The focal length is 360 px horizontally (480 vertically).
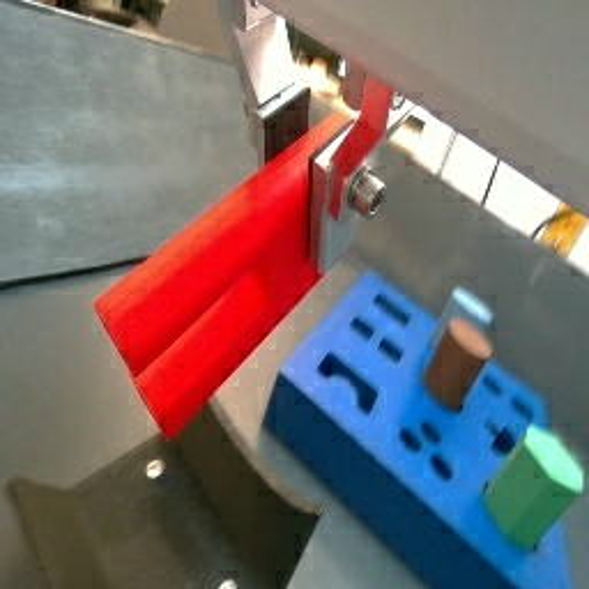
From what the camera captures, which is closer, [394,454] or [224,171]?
[394,454]

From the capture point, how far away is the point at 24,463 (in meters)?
0.223

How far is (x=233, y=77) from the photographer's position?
54.4 cm

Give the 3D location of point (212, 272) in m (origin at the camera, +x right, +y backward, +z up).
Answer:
(-0.024, -0.114, 0.005)

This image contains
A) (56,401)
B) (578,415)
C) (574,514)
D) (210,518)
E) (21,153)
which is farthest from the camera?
(578,415)

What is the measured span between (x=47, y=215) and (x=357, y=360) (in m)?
0.307

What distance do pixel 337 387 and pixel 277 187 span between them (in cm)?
19.7

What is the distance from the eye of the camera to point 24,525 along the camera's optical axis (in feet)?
0.558

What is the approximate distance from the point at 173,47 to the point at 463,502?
50.2 centimetres

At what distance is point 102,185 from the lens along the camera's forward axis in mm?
374

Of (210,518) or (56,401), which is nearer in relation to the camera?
(210,518)

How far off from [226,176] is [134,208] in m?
0.146

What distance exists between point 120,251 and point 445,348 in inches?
13.01

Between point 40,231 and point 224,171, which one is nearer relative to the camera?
point 40,231

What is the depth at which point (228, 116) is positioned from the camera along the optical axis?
0.525 meters

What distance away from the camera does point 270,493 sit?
0.669ft

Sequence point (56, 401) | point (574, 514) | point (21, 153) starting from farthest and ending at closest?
1. point (574, 514)
2. point (21, 153)
3. point (56, 401)

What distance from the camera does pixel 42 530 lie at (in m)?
0.175

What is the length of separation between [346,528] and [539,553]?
5.35 inches

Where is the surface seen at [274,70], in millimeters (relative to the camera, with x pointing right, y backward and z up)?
(-5, -128, 60)

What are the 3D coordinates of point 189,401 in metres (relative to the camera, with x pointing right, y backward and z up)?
(-0.034, -0.123, -0.028)

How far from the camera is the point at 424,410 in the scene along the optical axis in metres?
0.315

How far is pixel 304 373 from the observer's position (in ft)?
0.957
